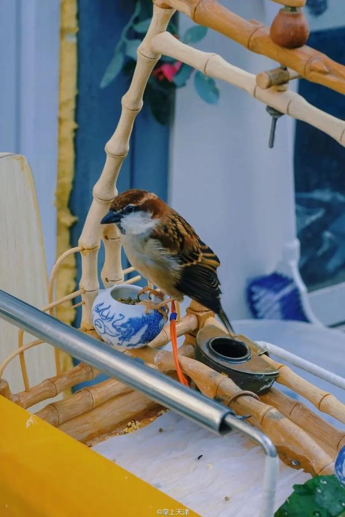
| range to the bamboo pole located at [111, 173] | 74 centimeters |
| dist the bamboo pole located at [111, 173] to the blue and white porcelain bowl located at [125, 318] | 10 centimeters |
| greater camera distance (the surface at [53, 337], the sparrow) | The sparrow |
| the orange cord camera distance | 70 centimeters |
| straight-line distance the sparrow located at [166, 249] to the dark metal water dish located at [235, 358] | 13 centimeters |
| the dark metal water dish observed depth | 77 centimeters |
